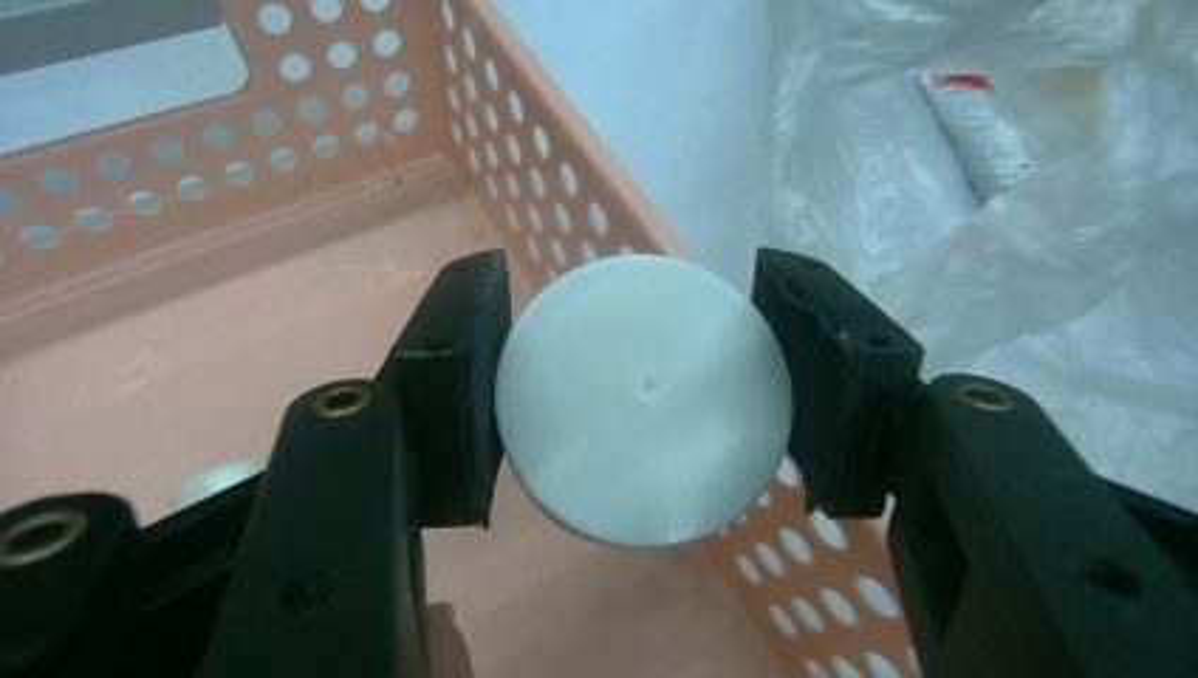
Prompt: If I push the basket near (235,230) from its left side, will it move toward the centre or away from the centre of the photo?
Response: toward the centre

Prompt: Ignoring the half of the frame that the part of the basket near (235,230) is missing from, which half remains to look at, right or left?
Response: left

